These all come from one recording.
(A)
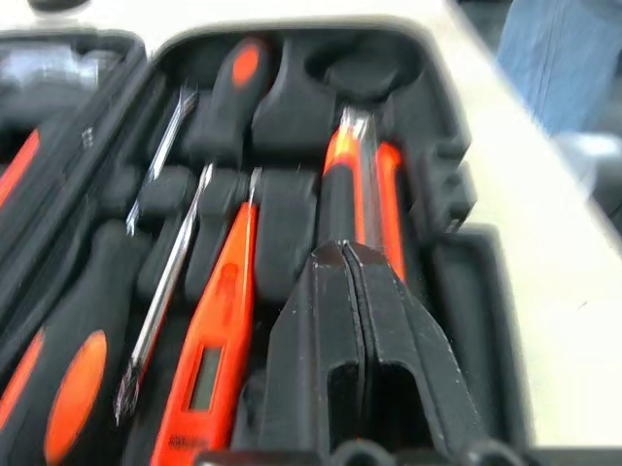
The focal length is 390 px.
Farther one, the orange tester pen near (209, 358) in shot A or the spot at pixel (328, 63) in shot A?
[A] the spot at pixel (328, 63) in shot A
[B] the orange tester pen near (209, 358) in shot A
[A] the spot at pixel (328, 63) in shot A
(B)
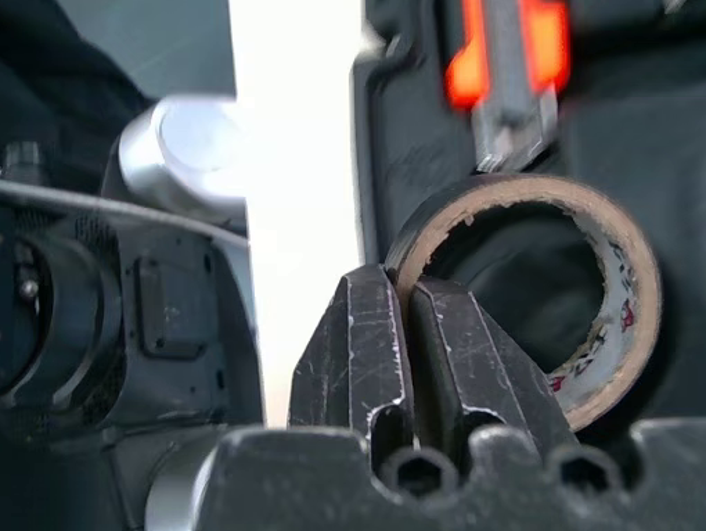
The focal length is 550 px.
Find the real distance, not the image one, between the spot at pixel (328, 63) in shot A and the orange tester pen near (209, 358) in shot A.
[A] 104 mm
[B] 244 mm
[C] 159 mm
[C] 159 mm
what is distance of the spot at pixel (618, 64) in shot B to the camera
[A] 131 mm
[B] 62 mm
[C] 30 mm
[A] 131 mm
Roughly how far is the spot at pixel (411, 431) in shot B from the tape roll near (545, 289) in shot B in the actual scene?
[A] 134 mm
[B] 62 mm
[B] 62 mm
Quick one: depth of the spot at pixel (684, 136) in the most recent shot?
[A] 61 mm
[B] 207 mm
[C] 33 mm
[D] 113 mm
[D] 113 mm
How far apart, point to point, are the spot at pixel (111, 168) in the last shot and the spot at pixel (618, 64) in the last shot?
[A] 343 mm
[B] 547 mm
[A] 343 mm
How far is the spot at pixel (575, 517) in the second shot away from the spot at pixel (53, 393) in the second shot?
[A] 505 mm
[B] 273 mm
[B] 273 mm
